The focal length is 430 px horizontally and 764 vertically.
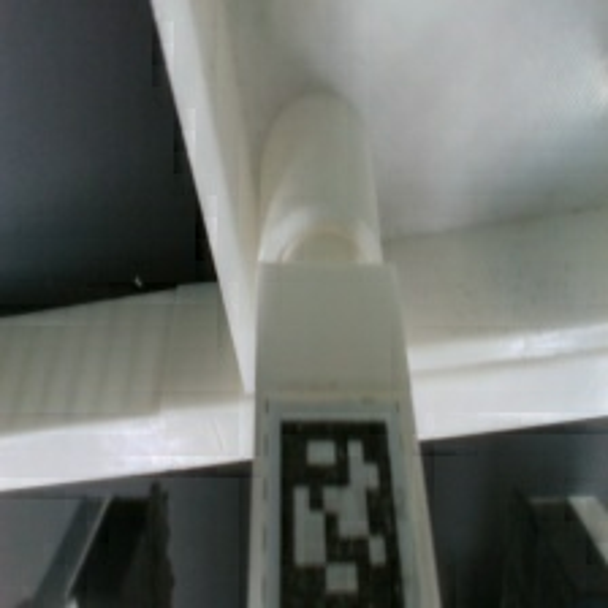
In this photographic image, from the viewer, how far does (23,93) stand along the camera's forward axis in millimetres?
122

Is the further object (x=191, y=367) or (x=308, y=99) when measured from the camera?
(x=191, y=367)

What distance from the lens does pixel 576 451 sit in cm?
21.6

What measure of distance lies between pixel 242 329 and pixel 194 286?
45 millimetres

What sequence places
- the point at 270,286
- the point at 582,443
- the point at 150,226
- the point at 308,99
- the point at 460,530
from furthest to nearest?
the point at 460,530 > the point at 582,443 > the point at 150,226 > the point at 308,99 > the point at 270,286

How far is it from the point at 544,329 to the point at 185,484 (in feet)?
0.575

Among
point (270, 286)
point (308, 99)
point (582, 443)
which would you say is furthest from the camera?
point (582, 443)

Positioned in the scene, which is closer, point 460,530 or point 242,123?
point 242,123

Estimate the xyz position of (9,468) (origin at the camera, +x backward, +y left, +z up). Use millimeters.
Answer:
(-152, 106, -34)

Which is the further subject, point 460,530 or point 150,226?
point 460,530

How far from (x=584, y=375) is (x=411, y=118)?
7.1cm

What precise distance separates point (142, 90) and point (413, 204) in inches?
3.33

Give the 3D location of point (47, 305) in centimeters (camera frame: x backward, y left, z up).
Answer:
(-16.3, 9.8, -0.1)

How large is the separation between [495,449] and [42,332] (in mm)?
202

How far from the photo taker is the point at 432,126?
0.414 feet

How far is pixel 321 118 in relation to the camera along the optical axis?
4.68 inches

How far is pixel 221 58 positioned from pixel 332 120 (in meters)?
0.032

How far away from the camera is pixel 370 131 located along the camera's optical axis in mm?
127

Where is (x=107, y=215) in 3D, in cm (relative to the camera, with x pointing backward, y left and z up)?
(-14.3, 6.7, 1.6)

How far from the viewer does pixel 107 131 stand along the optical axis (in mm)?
128

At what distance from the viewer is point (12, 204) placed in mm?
140

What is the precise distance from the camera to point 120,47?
0.116m

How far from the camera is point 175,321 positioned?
0.154 metres
